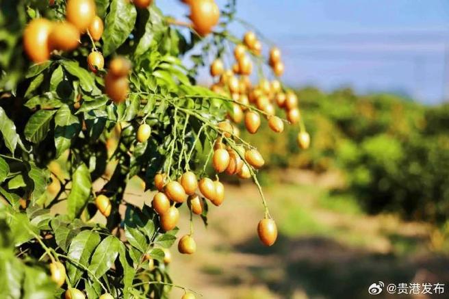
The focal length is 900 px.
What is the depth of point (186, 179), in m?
0.82
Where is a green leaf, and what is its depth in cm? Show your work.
Location: (79, 191)
Opposite edges: (73, 217), (84, 163)
Size in pixels = √((84 − 73)² + (217 − 163)²) = 55 px
Actual size ≈ 5.8 cm
Depth = focal length × actual size / size in pixels = 900 × 5.8 / 55 = 94.9 cm
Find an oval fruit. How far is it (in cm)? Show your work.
Location: (37, 40)
Opposite edges: (36, 62), (38, 18)
Size in pixels = √((38 − 36)² + (62 − 18)²) = 44 px
Actual size ≈ 2.9 cm
Depth = focal length × actual size / size in pixels = 900 × 2.9 / 44 = 59.3 cm
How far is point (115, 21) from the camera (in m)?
0.85
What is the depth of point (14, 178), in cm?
84.5
